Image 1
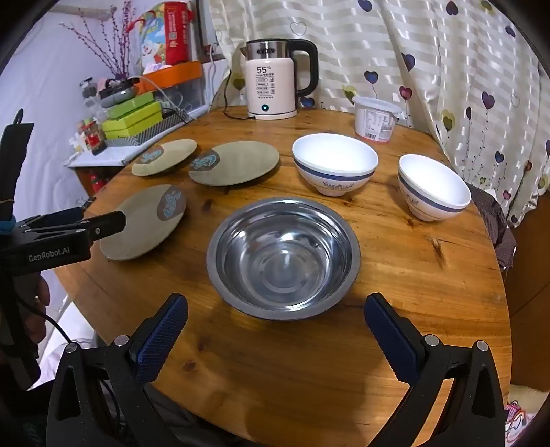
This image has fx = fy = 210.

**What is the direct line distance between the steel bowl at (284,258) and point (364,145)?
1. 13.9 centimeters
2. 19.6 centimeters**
2.

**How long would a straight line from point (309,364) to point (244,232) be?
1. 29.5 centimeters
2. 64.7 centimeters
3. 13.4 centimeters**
3.

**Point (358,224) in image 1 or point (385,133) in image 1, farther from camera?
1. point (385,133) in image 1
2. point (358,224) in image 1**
1.

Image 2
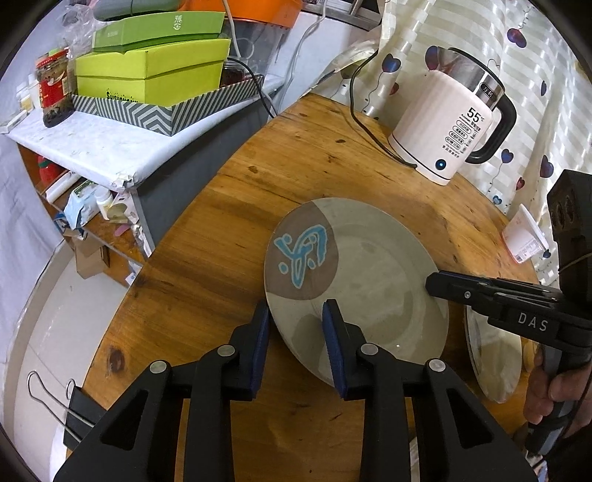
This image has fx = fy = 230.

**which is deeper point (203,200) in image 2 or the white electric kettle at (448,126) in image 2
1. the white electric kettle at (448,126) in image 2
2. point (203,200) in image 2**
1.

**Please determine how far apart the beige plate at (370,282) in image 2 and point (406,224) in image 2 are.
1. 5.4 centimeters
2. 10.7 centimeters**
2.

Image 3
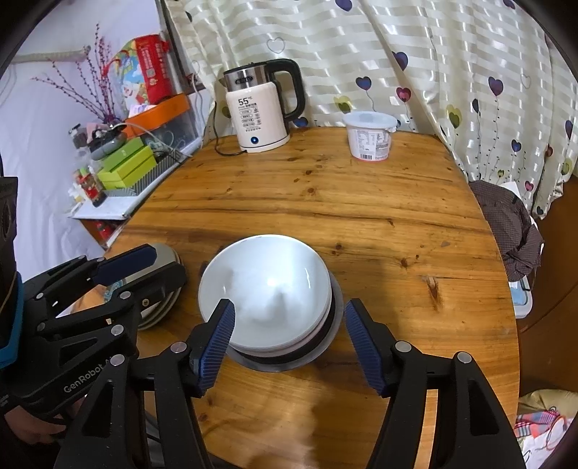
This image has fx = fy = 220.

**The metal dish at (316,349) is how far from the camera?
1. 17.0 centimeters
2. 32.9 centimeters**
1.

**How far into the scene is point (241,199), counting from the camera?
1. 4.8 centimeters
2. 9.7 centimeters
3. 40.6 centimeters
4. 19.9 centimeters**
3.

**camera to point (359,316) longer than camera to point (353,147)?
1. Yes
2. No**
2.

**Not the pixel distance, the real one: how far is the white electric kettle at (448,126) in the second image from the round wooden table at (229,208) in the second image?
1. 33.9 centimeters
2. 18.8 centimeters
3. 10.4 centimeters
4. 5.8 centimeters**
1.

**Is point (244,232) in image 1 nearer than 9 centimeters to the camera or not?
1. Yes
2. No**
2.

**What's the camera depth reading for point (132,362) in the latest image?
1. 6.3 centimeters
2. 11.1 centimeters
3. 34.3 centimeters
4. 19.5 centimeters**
1.

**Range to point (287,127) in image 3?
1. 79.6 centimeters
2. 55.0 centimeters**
2.

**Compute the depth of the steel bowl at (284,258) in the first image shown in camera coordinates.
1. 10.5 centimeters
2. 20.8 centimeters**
2.

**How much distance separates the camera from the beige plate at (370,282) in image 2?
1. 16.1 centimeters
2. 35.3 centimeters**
1.

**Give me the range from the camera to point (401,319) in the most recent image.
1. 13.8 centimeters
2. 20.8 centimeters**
2.

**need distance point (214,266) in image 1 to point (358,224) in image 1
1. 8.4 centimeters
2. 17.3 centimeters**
2.

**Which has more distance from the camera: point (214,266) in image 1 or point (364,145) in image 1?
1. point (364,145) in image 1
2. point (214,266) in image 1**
1.

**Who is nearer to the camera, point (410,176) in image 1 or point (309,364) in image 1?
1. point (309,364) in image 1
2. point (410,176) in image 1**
1.

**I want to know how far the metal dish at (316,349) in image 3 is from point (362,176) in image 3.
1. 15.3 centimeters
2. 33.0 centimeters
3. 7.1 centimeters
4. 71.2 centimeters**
2.

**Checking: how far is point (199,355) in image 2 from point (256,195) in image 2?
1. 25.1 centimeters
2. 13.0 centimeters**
2.

